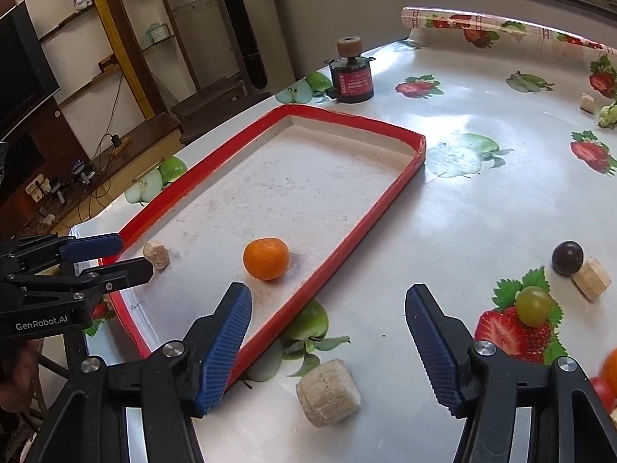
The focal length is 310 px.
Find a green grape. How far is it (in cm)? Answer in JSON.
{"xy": [534, 305], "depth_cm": 15.2}
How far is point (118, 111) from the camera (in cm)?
162.2
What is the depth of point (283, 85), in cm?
202.6
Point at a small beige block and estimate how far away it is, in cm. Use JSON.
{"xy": [157, 254], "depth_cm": 24.9}
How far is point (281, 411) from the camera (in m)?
0.159
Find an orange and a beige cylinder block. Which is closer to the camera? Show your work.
Orange: at (265, 258), depth ≈ 21.2 cm
Beige cylinder block: at (327, 392), depth ≈ 13.7 cm
Depths: 13.7 < 21.2
Answer: beige cylinder block
